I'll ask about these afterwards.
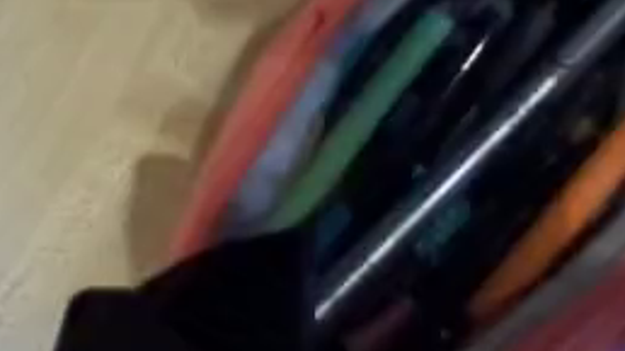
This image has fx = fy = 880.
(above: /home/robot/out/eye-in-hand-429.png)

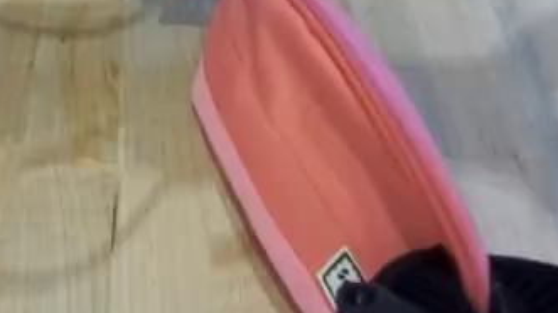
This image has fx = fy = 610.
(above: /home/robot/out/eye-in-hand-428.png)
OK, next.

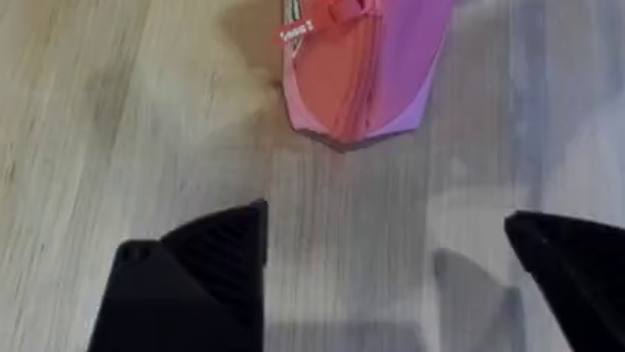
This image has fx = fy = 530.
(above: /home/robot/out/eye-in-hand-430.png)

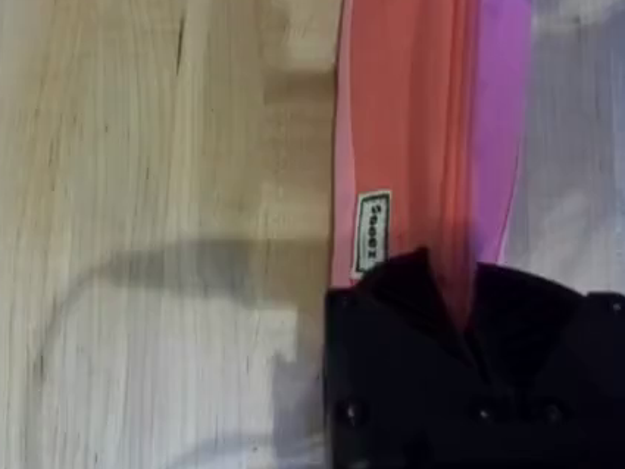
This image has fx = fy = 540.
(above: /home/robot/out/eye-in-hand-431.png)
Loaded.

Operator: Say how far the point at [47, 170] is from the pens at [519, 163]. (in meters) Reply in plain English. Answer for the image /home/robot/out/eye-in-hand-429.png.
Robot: The pens at [519, 163] lie at a distance from the point at [47, 170] of about 0.136 meters.
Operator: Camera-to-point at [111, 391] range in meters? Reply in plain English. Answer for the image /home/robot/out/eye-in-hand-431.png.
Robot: The estimated depth of the point at [111, 391] from the camera is 0.255 meters.
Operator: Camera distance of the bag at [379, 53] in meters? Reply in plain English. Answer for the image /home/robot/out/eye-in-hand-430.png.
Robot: The bag at [379, 53] lies at roughly 0.256 meters from the camera.
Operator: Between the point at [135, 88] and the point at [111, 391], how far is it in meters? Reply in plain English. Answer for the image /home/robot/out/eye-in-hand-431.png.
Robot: The real-world distance between the point at [111, 391] and the point at [135, 88] is approximately 0.152 meters.
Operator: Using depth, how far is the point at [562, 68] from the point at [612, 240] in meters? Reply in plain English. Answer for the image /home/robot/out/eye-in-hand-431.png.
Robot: The distance from the point at [562, 68] to the point at [612, 240] is 0.095 meters.
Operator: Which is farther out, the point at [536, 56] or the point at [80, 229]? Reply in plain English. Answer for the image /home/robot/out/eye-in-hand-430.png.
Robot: From the camera's viewpoint, the farther of the point at [536, 56] and the point at [80, 229] is the point at [536, 56].
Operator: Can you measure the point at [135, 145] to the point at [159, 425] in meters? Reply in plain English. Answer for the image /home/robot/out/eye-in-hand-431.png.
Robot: Measured point to point, the point at [135, 145] and the point at [159, 425] are 0.139 meters apart.
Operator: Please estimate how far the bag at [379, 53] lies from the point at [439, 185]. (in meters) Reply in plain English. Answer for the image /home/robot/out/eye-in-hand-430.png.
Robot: Going straight from the bag at [379, 53] to the point at [439, 185] covers 0.092 meters.
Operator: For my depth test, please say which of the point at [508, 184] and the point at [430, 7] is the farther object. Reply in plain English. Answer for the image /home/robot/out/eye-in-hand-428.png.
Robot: As for the point at [508, 184] and the point at [430, 7], the farther away is the point at [430, 7].
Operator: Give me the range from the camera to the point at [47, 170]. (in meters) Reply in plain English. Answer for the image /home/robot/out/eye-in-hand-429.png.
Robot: Looking through the camera, the point at [47, 170] is about 0.260 meters away.
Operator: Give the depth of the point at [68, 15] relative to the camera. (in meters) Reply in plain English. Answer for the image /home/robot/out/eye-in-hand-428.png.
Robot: Along the camera's viewing axis, the point at [68, 15] is 0.376 meters out.
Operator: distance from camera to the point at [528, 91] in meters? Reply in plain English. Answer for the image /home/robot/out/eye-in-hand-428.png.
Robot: The z-distance from the camera to the point at [528, 91] is 0.355 meters.
